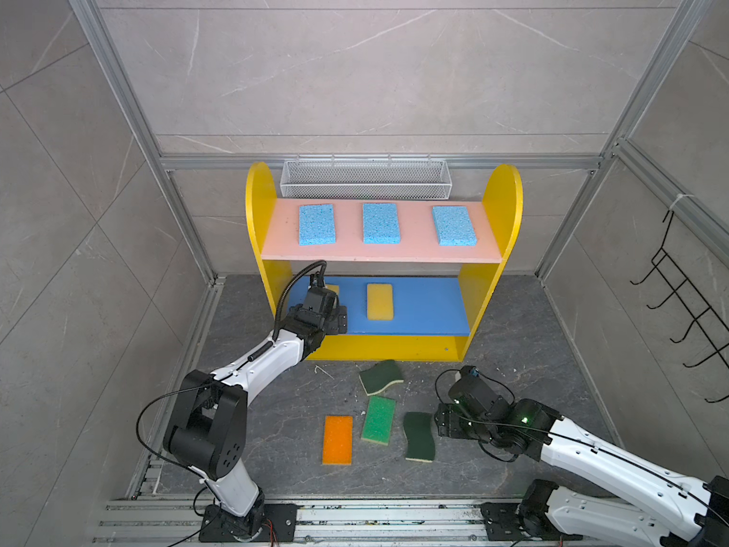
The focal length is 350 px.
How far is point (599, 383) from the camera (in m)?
1.012
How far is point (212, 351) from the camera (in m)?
1.043
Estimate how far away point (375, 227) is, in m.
0.734
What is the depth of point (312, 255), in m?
0.700
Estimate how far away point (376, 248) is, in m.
0.719
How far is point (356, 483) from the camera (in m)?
0.806
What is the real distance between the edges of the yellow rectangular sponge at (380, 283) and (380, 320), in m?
0.112
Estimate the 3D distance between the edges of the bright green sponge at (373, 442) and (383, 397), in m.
0.115
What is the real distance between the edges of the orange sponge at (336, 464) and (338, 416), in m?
0.112
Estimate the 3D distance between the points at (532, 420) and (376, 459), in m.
0.421
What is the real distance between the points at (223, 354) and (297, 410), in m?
0.295
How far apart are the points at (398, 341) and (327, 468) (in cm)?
39.8
